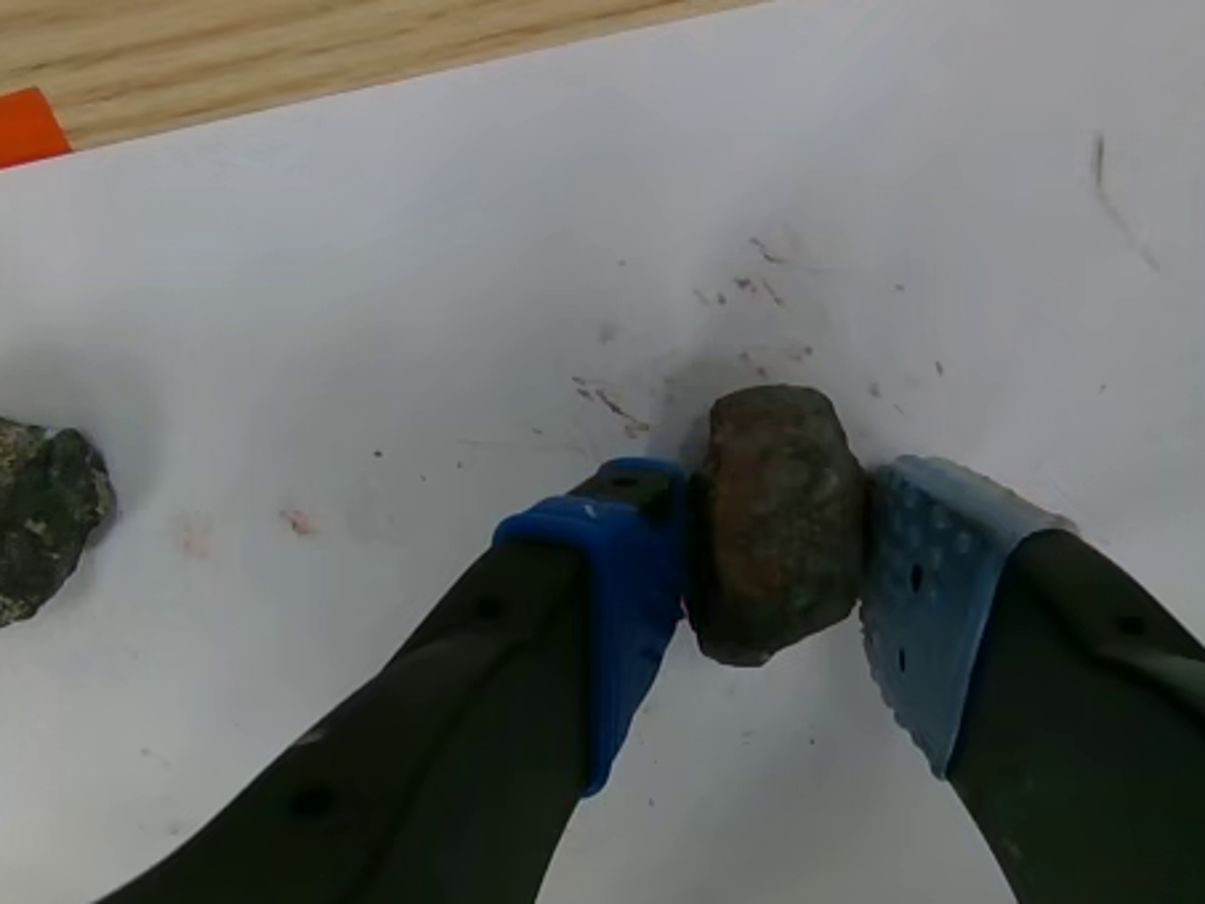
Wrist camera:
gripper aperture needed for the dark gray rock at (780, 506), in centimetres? It's about 2.0 cm across.
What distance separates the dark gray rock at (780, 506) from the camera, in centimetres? That's 11.6 cm.
